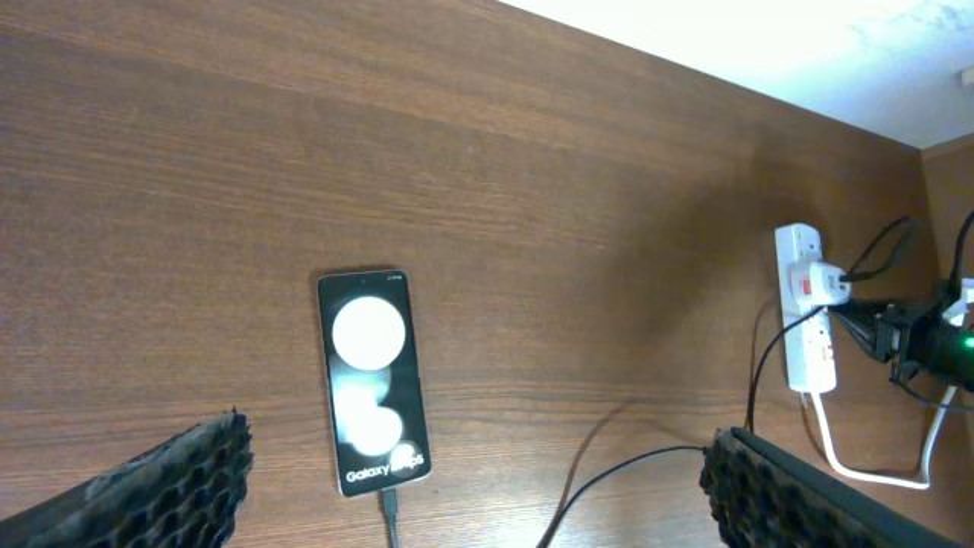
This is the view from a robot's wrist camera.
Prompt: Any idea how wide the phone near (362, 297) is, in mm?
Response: 70

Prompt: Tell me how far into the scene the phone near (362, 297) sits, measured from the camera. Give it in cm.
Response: 39.0

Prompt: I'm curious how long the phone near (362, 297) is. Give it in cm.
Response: 16.5

